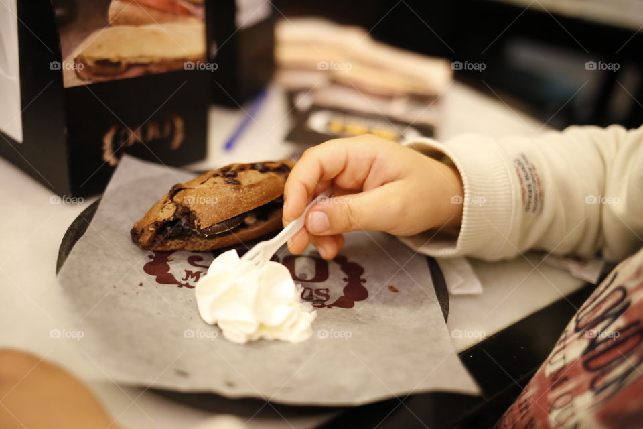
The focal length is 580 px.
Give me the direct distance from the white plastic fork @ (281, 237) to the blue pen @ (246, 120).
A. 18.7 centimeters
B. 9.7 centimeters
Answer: A
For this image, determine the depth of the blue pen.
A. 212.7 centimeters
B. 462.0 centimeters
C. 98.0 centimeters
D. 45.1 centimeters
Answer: D
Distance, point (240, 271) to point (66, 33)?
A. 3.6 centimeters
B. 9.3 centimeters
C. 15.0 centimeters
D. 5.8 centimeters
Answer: C
